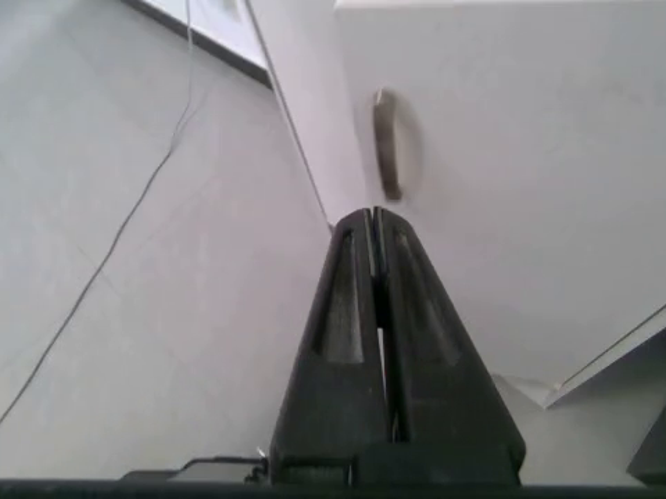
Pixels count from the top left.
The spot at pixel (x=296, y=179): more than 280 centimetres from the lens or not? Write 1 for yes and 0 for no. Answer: 0
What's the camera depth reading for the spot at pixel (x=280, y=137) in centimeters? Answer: 124.4 centimetres.
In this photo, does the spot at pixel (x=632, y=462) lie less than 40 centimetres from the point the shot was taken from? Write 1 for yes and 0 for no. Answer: 0
